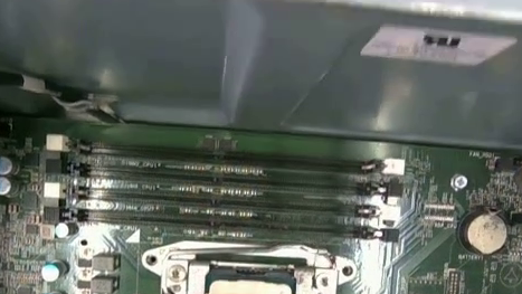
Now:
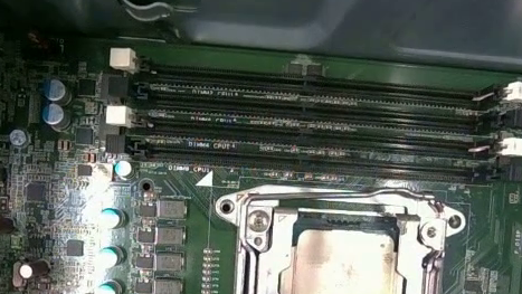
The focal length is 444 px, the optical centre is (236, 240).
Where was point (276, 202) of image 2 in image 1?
[193, 256]
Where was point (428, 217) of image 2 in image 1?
[323, 268]
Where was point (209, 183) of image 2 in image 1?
[137, 240]
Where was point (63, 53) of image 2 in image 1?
[11, 131]
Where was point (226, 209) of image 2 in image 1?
[151, 261]
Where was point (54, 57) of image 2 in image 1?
[4, 134]
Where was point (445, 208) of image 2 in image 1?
[337, 260]
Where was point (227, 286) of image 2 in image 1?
out of view
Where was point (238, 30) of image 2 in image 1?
[158, 113]
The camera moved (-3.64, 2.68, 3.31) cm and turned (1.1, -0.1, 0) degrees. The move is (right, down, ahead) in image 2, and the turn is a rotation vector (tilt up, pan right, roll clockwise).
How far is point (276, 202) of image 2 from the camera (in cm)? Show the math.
Match in image 1: (193, 256)
Lens distortion: small
With the camera's turn undone = (193, 256) rotated by (-1.1, 0.1, 0) degrees = (194, 265)
Shift in x = 194 - 276 = -82 px
Pixels from centre = 194 - 236 = -42 px
Depth = (focal length × move right - pixels from centre × move ahead) / shift = (444 × (-3.64) - (-42) × 3.31) / (-82) = (-1616.16 - (-139.02)) / (-82) = -1477.14 / (-82) = 18.0 cm
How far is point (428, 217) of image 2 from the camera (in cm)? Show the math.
Match in image 1: (323, 268)
Lens distortion: small
With the camera's turn undone = (323, 268) rotated by (-1.1, 0.1, 0) degrees = (324, 277)
Shift in x = 324 - 428 = -104 px
Pixels from centre = 324 - 236 = 88 px
Depth = (focal length × move right - pixels from centre × move ahead) / shift = (444 × (-3.64) - 88 × 3.31) / (-104) = (-1616.16 - 291.28) / (-104) = -1907.44 / (-104) = 18.3 cm
